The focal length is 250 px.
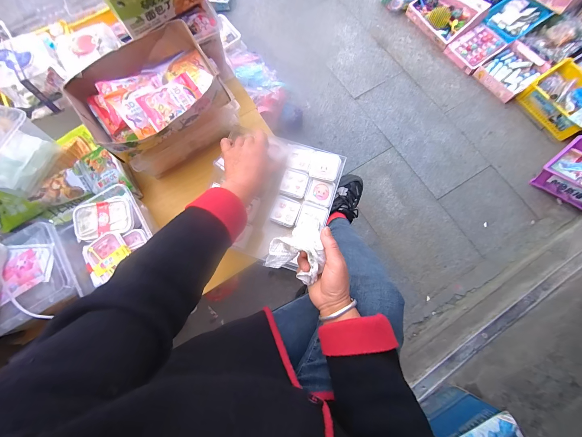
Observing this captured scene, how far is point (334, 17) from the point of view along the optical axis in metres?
1.286

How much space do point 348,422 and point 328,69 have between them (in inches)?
51.54

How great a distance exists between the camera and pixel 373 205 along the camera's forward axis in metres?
1.040

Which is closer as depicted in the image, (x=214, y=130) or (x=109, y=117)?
(x=109, y=117)

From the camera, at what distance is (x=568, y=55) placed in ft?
3.604

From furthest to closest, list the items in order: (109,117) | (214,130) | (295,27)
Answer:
(295,27), (214,130), (109,117)

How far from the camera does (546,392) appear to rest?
76.3 centimetres

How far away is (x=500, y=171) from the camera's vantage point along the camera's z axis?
105.3 cm

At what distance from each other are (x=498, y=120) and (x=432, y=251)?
0.689 metres

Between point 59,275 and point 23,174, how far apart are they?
0.184 metres

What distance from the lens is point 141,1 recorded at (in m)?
0.421

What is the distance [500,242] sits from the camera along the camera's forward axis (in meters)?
0.961

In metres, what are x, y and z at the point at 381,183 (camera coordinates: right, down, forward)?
(0.381, -0.148, 1.066)

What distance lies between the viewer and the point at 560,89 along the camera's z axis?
106.3 cm

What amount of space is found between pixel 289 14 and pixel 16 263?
4.941ft

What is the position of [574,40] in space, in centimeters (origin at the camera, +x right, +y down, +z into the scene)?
(122.6, -77.1, 109.6)

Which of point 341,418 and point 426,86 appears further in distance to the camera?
point 426,86

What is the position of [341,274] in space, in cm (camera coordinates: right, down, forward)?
(7.2, 7.9, 35.7)

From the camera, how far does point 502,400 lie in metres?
0.777

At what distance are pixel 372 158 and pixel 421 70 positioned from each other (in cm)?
51.8

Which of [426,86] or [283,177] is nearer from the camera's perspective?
[283,177]

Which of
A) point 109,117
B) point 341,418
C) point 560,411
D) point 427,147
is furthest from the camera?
point 427,147

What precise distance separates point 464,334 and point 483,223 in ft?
1.451
